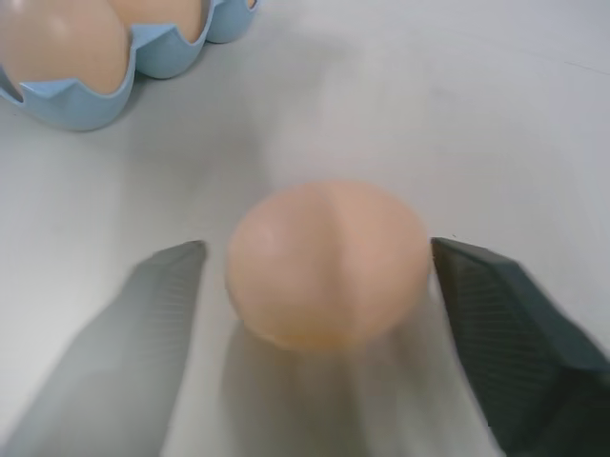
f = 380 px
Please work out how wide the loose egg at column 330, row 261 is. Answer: 5.0 cm.
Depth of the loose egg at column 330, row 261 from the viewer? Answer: 8.5 cm.
